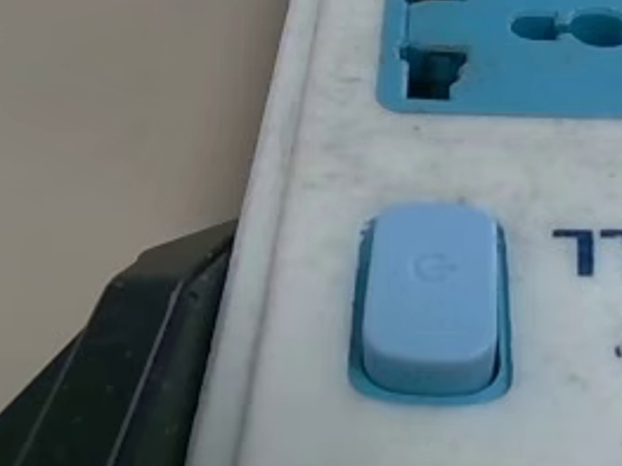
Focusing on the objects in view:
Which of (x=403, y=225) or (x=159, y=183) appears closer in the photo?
(x=403, y=225)

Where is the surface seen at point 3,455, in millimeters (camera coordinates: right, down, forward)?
(-20, 15, 67)

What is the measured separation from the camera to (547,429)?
2.73 inches

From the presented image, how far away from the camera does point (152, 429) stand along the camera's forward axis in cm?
6.8

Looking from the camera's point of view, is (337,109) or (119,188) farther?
(119,188)

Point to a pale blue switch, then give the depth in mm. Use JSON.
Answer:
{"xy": [431, 301], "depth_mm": 74}

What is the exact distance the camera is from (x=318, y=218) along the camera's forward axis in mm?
85

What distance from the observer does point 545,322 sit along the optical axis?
0.248 feet

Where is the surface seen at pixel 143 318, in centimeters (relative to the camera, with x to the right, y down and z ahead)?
(-1.3, 0.7, 7.7)

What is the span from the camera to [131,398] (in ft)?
0.225

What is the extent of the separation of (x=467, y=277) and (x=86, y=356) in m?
0.030

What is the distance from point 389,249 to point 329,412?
0.049 feet

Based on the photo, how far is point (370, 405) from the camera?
0.072 m

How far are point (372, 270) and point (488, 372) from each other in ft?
0.041

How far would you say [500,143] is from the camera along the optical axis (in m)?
0.091

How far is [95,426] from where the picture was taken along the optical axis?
67mm

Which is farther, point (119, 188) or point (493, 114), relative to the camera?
point (119, 188)

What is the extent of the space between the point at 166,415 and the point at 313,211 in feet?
0.080
